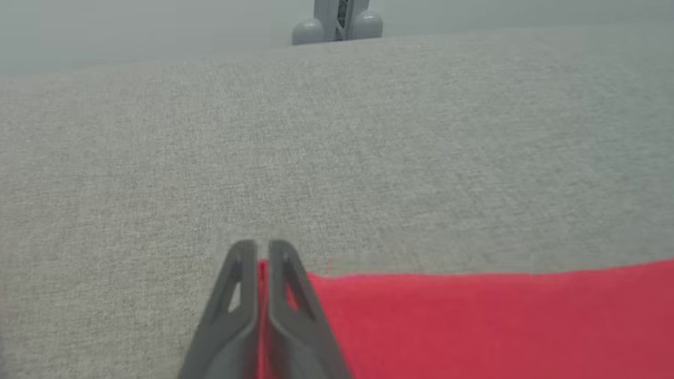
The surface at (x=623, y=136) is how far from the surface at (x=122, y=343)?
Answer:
approx. 235 millimetres
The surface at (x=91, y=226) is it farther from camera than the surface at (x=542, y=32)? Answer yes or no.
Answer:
no
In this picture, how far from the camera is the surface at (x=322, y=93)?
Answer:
approx. 240 millimetres
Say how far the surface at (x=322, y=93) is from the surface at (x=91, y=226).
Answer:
approx. 135 millimetres
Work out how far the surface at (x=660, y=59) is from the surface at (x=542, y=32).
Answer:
approx. 68 millimetres
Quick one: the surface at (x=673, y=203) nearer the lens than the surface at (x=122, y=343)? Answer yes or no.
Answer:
no
